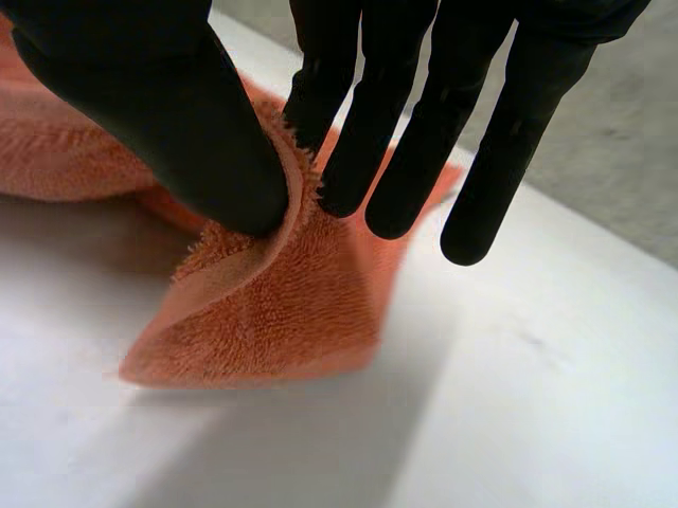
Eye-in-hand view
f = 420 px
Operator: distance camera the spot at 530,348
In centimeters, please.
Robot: Maybe 26.6cm.
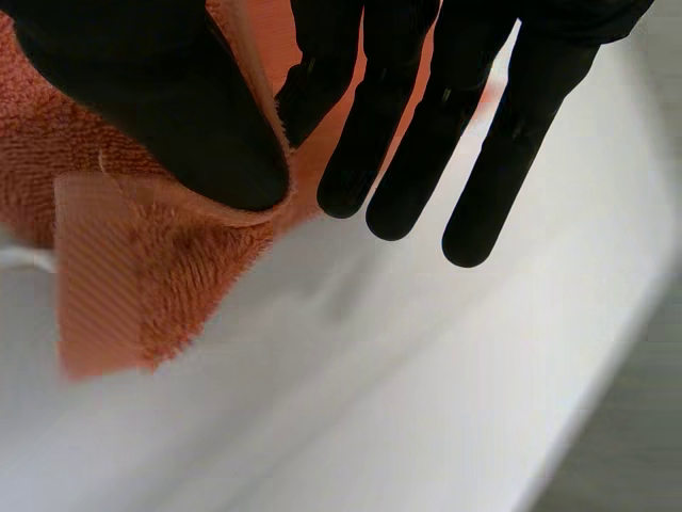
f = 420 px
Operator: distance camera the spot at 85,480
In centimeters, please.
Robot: Maybe 14.5cm.
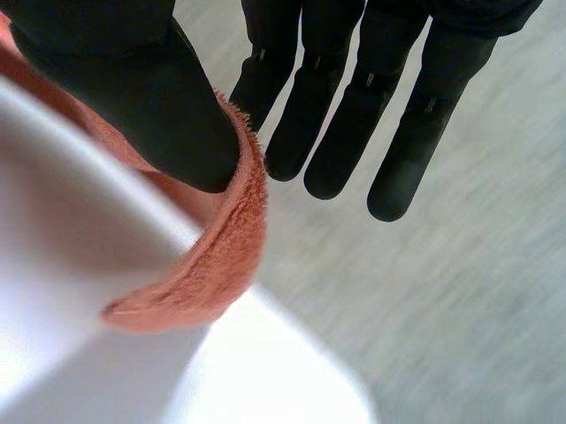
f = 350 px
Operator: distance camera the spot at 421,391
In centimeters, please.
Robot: Maybe 57.6cm.
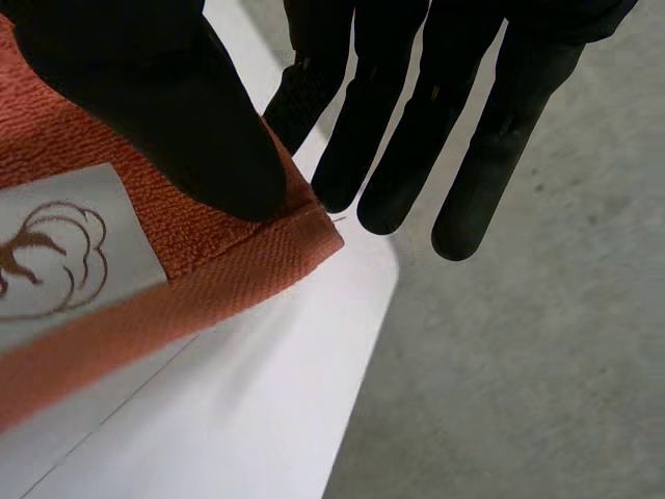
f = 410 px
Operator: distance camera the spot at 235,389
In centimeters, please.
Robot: Maybe 23.3cm.
